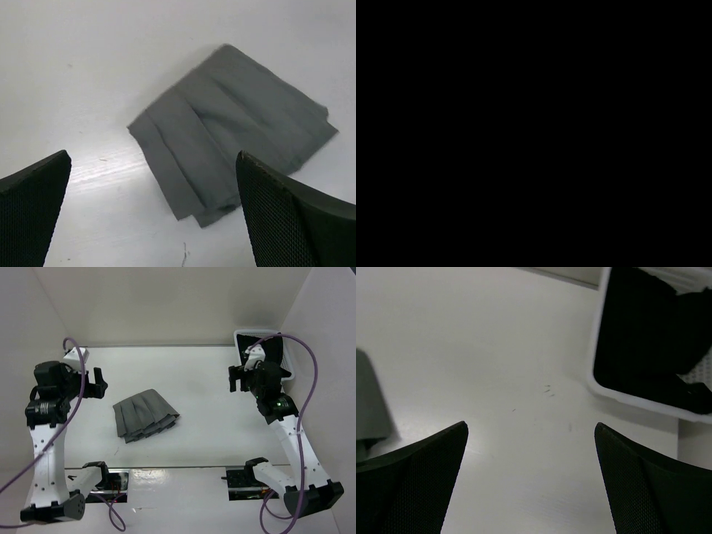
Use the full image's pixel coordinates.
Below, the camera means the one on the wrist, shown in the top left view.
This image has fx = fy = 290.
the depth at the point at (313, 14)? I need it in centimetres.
~51.5 centimetres
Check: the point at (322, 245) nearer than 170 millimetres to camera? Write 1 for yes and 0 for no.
1
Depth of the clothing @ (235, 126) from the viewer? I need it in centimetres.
~43.7 centimetres
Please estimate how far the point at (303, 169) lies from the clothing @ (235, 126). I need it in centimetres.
~14.1 centimetres
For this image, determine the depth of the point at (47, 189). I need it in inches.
~4.6 inches
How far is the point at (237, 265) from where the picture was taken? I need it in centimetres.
~45.0 centimetres
